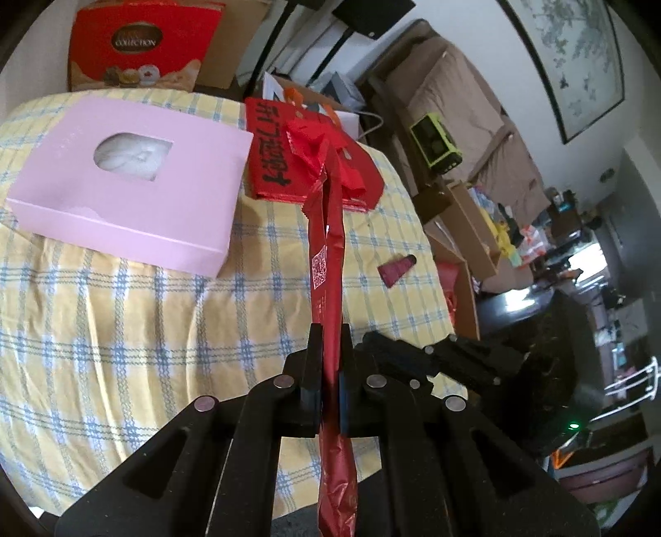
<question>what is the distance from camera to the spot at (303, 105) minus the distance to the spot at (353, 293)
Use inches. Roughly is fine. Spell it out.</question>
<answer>Fifteen inches</answer>
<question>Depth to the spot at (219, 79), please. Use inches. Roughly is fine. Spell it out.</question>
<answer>Eighteen inches</answer>
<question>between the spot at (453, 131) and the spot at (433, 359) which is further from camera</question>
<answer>The spot at (453, 131)</answer>
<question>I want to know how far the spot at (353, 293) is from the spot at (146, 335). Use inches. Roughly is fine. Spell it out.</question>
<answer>Seven inches</answer>
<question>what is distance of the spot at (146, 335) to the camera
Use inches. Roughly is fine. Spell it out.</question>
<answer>Five inches</answer>
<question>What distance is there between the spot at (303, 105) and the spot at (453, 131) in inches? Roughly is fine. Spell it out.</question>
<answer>Twenty-three inches</answer>
